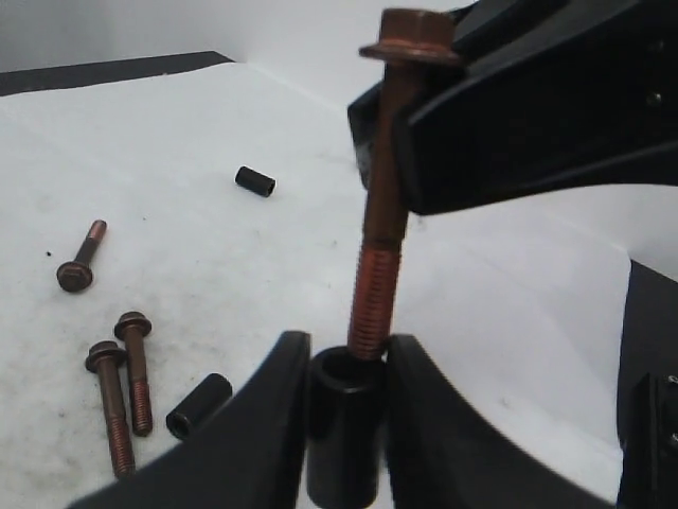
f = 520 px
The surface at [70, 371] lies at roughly 0.276m from the camera.
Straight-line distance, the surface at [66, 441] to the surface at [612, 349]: 0.404m.
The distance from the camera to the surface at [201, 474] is 0.064m.
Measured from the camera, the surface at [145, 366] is 0.283m away.
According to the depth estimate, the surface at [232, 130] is 0.583m from the camera.
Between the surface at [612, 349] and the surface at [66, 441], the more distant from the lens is the surface at [612, 349].
